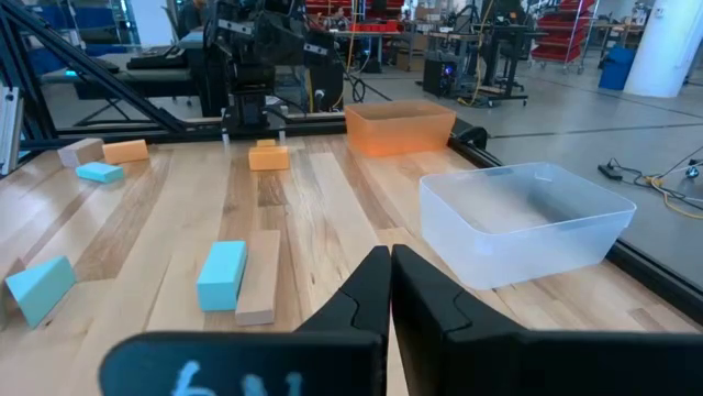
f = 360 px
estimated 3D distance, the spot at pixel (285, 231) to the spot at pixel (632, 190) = 292.6 cm
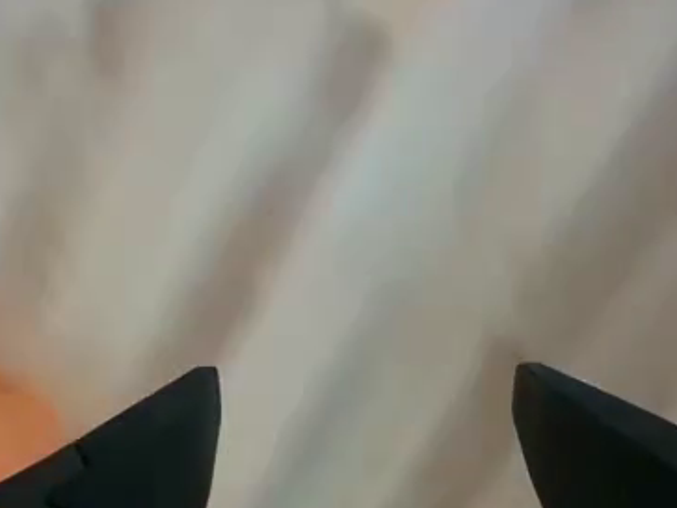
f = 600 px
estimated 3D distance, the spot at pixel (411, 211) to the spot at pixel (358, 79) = 5.9 cm
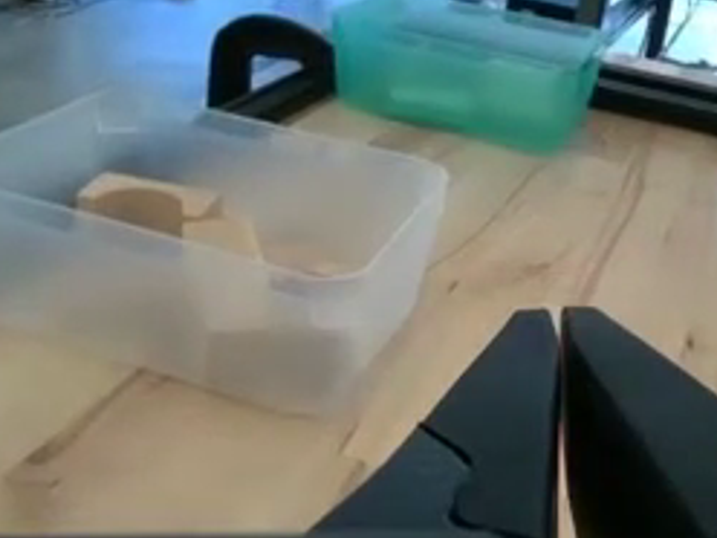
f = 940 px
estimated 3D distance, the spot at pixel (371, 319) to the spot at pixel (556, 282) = 14.1 cm
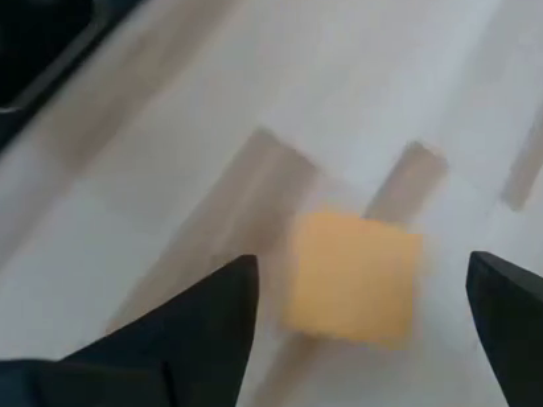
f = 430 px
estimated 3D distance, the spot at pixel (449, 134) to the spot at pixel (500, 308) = 7.2 cm
